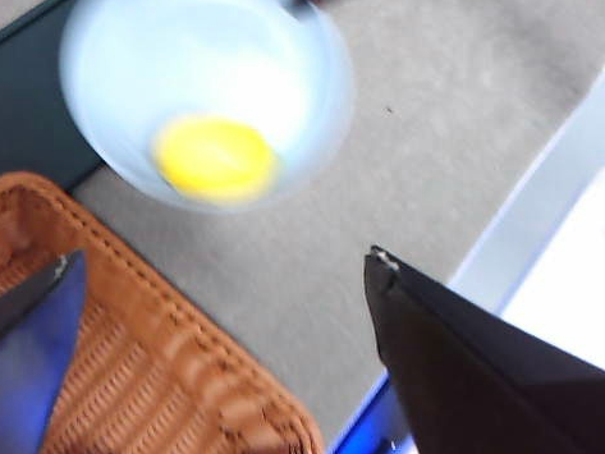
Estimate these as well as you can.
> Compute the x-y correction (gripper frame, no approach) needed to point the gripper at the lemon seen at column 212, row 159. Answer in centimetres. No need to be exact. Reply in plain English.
The in-plane displacement from the gripper axis to the lemon seen at column 212, row 159 amounts to 1 cm left and 5 cm down.
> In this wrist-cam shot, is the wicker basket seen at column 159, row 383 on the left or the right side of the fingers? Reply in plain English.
With respect to the fingers, the wicker basket seen at column 159, row 383 is located on the left.
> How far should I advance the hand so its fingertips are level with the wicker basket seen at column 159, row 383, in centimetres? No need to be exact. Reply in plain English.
For the fingertips to be even with the wicker basket seen at column 159, row 383, the arm must advance 22 cm.
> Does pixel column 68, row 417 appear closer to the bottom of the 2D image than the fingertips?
Yes.
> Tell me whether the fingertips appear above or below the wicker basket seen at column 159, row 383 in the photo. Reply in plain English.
In the photo, the fingertips are above the wicker basket seen at column 159, row 383.
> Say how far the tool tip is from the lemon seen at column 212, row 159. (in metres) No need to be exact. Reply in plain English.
From the end effector fingertips to the lemon seen at column 212, row 159 it is 0.19 m.
